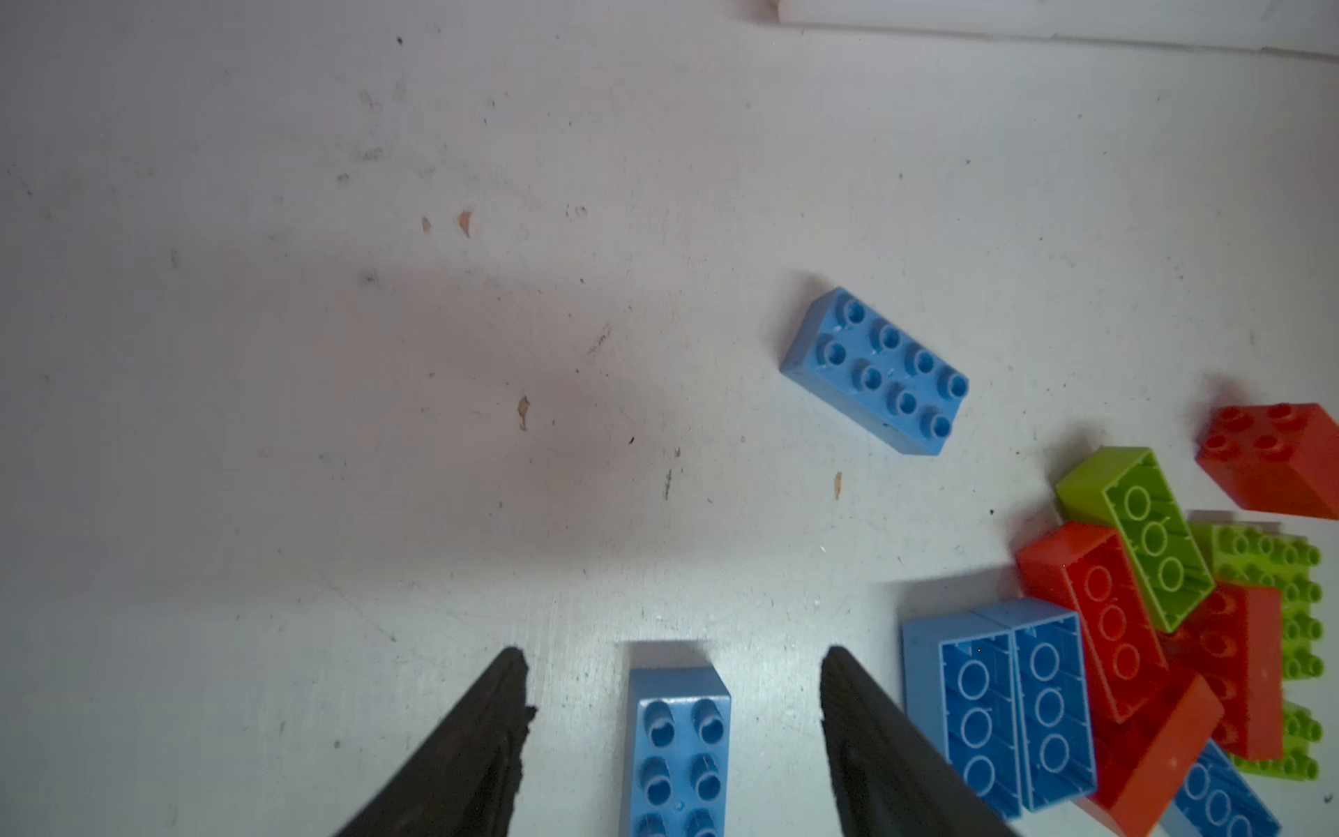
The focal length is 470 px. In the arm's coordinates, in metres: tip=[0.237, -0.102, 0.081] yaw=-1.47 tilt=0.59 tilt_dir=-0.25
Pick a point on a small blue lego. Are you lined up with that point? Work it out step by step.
Small blue lego: pixel (1215, 806)
Where the gripper would land: (621, 583)
Offset right in the picture ≈ 0.248 m
Offset up in the picture ≈ -0.097 m
Picture right, in the arm's axes = (cos(yaw), sin(yaw)) = (cos(-1.47), sin(-1.47)) = (0.101, -0.995)
Picture up, in the arm's axes = (-sin(yaw), cos(yaw)) = (0.995, 0.101)
Move = offset right × picture right + offset up × picture up = 0.248 × (0.101, -0.995) + (-0.097) × (0.995, 0.101) = (-0.071, -0.257) m
Target = tip + move = (0.237, -0.102) + (-0.071, -0.257) = (0.166, -0.359) m
Distance to move = √((-0.071)² + (-0.257)²) = 0.267 m
Lined up (within 0.02 m)? 0.267 ≥ 0.02, so no
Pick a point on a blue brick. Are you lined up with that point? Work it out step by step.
Blue brick: pixel (676, 699)
Where the gripper would land: (621, 583)
Offset right in the picture ≈ 0.016 m
Offset up in the picture ≈ -0.032 m
Picture right, in the arm's axes = (cos(yaw), sin(yaw)) = (cos(-1.47), sin(-1.47)) = (0.101, -0.995)
Picture up, in the arm's axes = (-sin(yaw), cos(yaw)) = (0.995, 0.101)
Move = offset right × picture right + offset up × picture up = 0.016 × (0.101, -0.995) + (-0.032) × (0.995, 0.101) = (-0.030, -0.019) m
Target = tip + move = (0.237, -0.102) + (-0.030, -0.019) = (0.207, -0.121) m
Distance to move = √((-0.030)² + (-0.019)²) = 0.036 m
Lined up (within 0.02 m)? 0.036 ≥ 0.02, so no
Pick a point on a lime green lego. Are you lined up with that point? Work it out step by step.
Lime green lego: pixel (1113, 492)
Where the gripper would land: (621, 583)
Offset right in the picture ≈ 0.203 m
Offset up in the picture ≈ 0.026 m
Picture right, in the arm's axes = (cos(yaw), sin(yaw)) = (cos(-1.47), sin(-1.47)) = (0.101, -0.995)
Picture up, in the arm's axes = (-sin(yaw), cos(yaw)) = (0.995, 0.101)
Move = offset right × picture right + offset up × picture up = 0.203 × (0.101, -0.995) + 0.026 × (0.995, 0.101) = (0.046, -0.199) m
Target = tip + move = (0.237, -0.102) + (0.046, -0.199) = (0.283, -0.301) m
Distance to move = √(0.046² + (-0.199)²) = 0.204 m
Lined up (within 0.02 m)? 0.204 ≥ 0.02, so no
